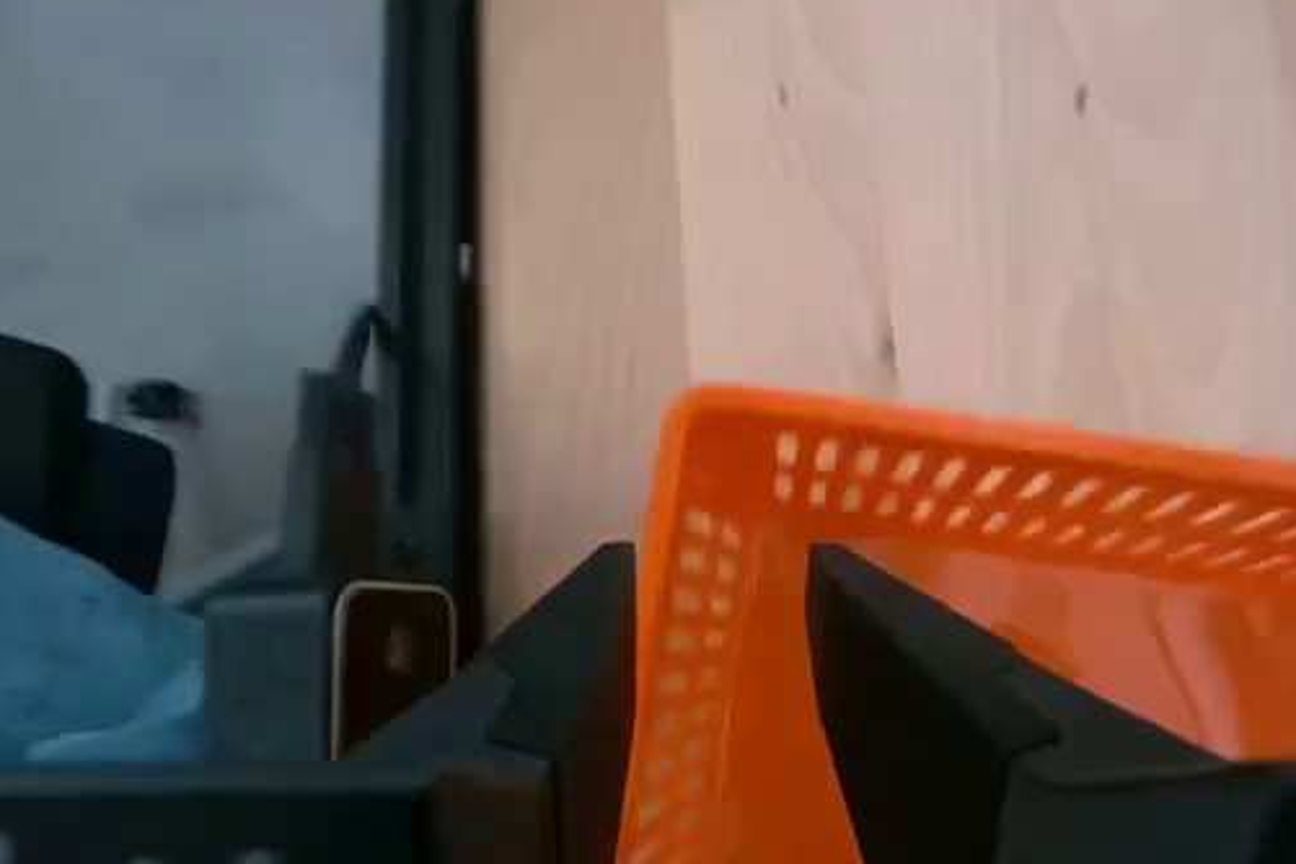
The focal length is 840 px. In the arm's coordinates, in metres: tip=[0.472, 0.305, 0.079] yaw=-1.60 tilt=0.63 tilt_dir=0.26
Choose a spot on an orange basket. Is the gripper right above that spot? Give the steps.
Orange basket: at (1237, 591)
Where the gripper would land: (779, 609)
Error right in the picture ≈ 0.095 m
Error up in the picture ≈ 0.003 m
Picture right, in the arm's axes = (cos(yaw), sin(yaw)) = (cos(-1.60), sin(-1.60)) = (-0.029, -1.000)
Picture up, in the arm's axes = (-sin(yaw), cos(yaw)) = (1.000, -0.029)
Move = error right × picture right + error up × picture up = 0.095 × (-0.029, -1.000) + 0.003 × (1.000, -0.029) = (0.000, -0.095) m
Goal = tip + move = (0.472, 0.305) + (0.000, -0.095) = (0.472, 0.210) m
Length of the move = √(0.000² + (-0.095)²) = 0.095 m
Lined up (within 0.02 m)? 0.095 ≥ 0.02, so no
